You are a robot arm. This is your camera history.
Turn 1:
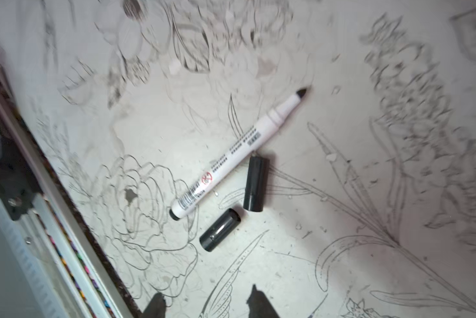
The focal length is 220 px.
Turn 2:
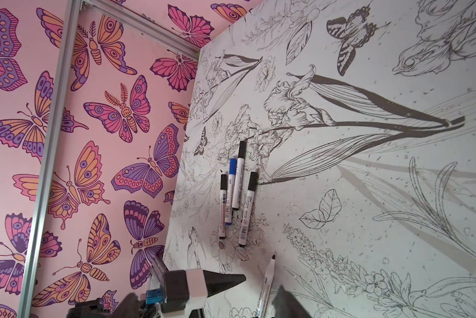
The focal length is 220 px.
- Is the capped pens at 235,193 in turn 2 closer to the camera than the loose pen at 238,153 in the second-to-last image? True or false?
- false
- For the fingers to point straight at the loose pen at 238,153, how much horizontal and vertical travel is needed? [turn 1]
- right 2.3cm / up 3.6cm
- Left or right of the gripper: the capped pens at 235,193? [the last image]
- right
